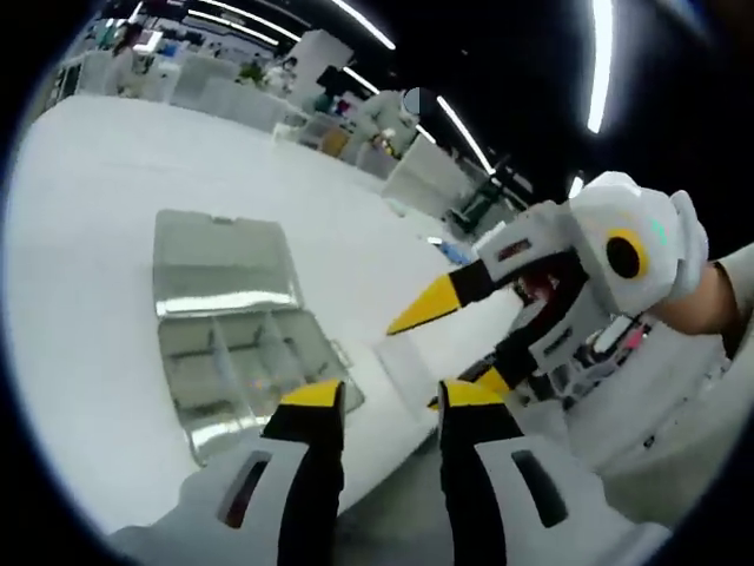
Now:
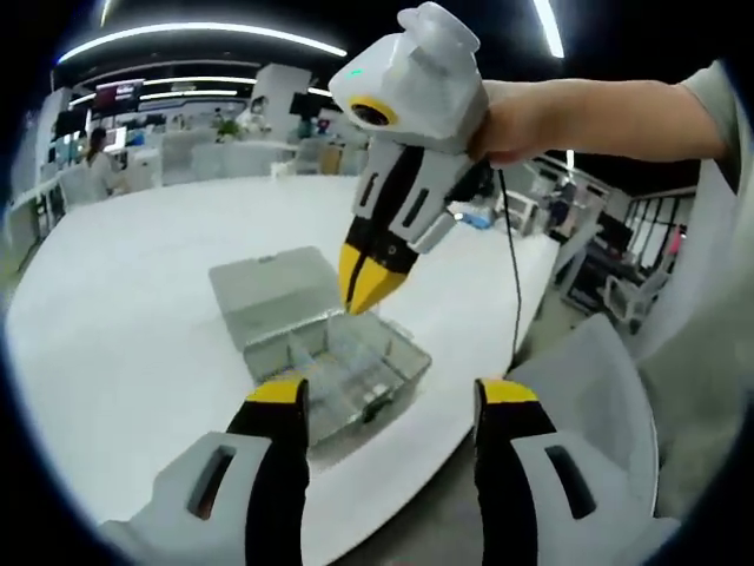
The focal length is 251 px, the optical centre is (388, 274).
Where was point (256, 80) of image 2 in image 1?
[300, 39]
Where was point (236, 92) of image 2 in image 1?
[277, 43]
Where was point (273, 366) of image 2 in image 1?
[188, 346]
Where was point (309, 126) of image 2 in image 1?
[329, 102]
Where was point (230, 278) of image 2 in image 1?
[176, 227]
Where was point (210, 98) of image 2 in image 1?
[252, 39]
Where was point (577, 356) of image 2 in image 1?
hidden
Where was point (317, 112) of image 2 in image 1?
[342, 92]
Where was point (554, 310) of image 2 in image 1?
hidden
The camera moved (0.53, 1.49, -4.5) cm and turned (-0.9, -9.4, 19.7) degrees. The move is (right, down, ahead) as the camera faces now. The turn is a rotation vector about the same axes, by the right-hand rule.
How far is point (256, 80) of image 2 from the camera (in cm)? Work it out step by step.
Match in image 1: (300, 39)
Lens distortion: too large to triangulate
Depth by eye ≈ 301.3 cm
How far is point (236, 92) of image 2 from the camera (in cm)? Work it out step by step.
Match in image 1: (277, 43)
Lens distortion: too large to triangulate
Depth by eye ≈ 311.9 cm
